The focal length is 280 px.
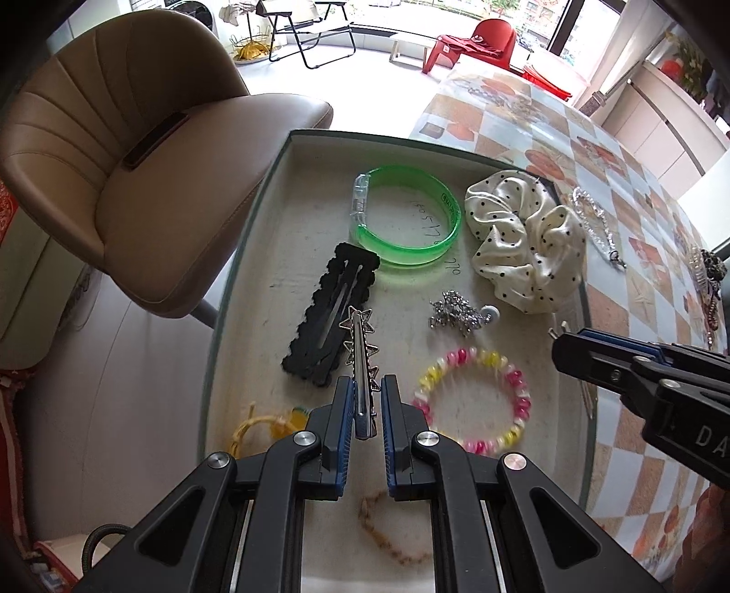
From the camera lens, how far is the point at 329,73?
1.208 meters

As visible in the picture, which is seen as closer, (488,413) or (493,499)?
(493,499)

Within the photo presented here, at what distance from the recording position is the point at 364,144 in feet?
0.577

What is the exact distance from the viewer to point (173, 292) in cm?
29.9

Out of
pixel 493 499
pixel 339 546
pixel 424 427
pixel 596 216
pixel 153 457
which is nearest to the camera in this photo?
pixel 493 499

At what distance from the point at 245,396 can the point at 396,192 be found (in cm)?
16.7

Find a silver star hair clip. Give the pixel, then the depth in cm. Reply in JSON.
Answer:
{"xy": [358, 346], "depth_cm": 13.3}

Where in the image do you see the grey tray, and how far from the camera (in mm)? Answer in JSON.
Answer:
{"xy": [256, 213], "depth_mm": 145}

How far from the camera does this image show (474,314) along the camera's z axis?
158mm

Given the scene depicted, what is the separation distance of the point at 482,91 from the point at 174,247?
474 mm

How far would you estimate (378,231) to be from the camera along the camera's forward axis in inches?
7.04

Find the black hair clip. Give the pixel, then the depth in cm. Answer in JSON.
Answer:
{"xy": [331, 314], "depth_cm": 15.3}

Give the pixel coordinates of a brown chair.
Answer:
(137, 115)

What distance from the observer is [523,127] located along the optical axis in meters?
0.257

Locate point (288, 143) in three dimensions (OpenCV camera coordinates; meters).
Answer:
(-0.057, -0.119, 0.168)

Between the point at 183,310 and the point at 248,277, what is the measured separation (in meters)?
0.256

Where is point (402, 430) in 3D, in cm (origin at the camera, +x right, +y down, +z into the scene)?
(1.1, 3.9, 8.5)

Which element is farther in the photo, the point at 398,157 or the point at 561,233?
the point at 398,157

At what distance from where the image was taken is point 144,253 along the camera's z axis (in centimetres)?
30.2

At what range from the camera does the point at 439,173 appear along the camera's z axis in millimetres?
188

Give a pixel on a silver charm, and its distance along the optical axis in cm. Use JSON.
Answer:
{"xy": [459, 310], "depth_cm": 16.0}

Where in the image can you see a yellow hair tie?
[256, 429]

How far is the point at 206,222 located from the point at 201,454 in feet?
1.059
